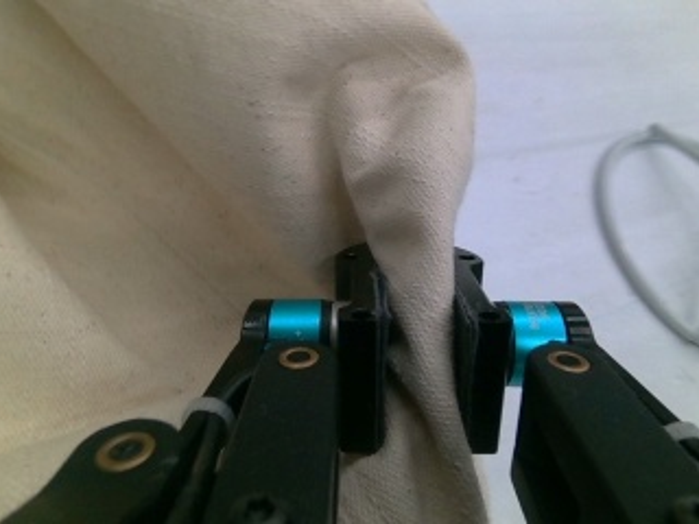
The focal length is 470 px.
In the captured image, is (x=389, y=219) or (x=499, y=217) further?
(x=499, y=217)

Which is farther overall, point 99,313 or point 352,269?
point 99,313

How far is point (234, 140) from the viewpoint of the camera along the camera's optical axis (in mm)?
119

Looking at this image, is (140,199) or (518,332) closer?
(518,332)

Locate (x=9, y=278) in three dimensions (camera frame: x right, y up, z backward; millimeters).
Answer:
(-96, -5, -133)

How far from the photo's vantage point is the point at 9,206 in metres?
0.156

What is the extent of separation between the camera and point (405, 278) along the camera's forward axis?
0.092m

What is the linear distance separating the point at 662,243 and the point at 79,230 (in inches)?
9.88

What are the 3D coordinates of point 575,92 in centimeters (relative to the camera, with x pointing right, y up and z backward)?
(13.0, 9.8, -26.9)

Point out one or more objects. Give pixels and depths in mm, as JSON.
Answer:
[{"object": "cream canvas cloth bag", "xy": [167, 184], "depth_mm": 162}]

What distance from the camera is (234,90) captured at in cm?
11.4

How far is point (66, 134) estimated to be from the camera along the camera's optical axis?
0.533 feet

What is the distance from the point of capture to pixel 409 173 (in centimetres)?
9.6

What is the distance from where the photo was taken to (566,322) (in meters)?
0.082

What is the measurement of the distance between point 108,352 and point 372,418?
0.086 metres

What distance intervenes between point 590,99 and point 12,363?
296mm

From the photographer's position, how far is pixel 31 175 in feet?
0.533

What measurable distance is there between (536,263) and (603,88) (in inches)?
5.95
